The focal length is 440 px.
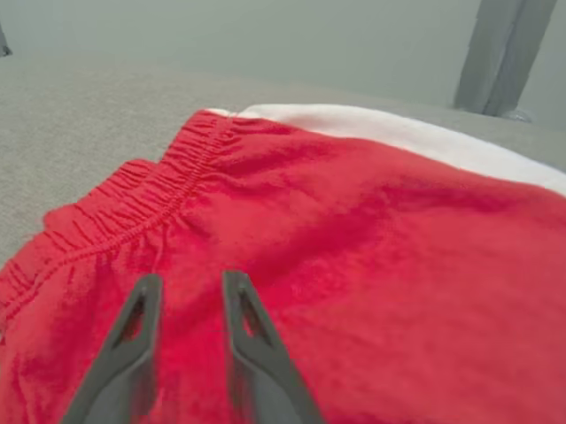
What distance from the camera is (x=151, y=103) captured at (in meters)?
0.319

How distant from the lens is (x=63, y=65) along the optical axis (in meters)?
0.397

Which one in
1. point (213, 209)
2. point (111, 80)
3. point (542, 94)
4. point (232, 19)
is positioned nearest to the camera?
point (213, 209)

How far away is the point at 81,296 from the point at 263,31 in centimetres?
63.0

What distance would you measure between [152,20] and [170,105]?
20.59 inches

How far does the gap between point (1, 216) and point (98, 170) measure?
0.059 metres

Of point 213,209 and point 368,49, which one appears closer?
point 213,209

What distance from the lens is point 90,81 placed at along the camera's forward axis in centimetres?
35.7

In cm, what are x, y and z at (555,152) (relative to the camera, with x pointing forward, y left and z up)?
(29.2, -15.2, 3.3)

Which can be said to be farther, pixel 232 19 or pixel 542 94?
pixel 232 19

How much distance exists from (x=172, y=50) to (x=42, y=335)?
735 mm

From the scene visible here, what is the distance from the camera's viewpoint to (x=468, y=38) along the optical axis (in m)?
0.579

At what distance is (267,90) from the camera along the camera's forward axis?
353mm

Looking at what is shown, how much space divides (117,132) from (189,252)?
0.169 m

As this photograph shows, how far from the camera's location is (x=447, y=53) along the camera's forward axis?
0.594 metres

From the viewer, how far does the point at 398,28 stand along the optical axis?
603mm

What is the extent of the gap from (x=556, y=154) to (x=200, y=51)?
58.4 cm

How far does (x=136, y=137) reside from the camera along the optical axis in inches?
10.66

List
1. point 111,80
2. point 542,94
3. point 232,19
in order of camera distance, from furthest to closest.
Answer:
point 232,19 → point 542,94 → point 111,80

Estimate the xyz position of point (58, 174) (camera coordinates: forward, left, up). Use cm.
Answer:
(23.1, 12.6, 2.2)

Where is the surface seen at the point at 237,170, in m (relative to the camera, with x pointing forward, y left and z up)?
(0.165, 0.017, 0.015)

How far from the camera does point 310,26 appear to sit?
0.645 meters

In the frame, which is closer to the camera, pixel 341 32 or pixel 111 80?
pixel 111 80
